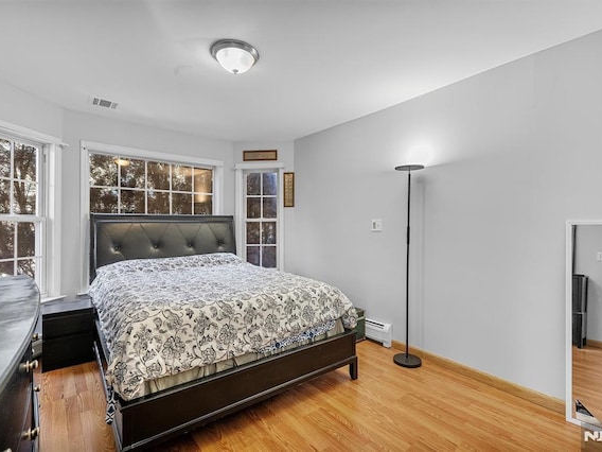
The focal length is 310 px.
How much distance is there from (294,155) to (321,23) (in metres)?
2.41

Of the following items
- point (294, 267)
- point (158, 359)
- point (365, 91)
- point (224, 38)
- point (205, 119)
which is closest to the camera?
point (158, 359)

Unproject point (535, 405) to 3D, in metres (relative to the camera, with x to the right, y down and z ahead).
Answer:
(1.58, 1.21, 2.03)

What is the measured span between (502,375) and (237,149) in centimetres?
375

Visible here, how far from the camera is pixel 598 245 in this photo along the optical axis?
5.99 ft

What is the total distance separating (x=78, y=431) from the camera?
5.95 ft

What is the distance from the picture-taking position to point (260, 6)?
5.35 ft

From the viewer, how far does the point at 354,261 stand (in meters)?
3.41

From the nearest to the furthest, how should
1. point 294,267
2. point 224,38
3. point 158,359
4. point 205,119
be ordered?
point 158,359, point 224,38, point 205,119, point 294,267

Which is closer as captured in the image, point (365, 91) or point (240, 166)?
point (365, 91)

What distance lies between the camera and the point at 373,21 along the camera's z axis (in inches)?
68.5

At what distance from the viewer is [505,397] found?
2127 mm

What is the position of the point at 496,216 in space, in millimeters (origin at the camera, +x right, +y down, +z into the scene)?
(1467, -68, 2268)

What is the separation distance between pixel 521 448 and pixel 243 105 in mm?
3222

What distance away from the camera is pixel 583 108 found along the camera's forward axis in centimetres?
188

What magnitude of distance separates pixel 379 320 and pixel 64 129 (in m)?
3.69

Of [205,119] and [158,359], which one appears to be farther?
[205,119]

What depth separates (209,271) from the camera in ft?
9.96

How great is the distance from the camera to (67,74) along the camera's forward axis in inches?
94.2

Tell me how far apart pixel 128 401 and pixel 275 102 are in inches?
98.0

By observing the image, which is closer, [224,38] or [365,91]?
[224,38]

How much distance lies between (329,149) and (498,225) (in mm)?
2038

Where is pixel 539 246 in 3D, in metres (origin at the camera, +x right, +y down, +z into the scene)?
(1.63, 0.14, 2.06)
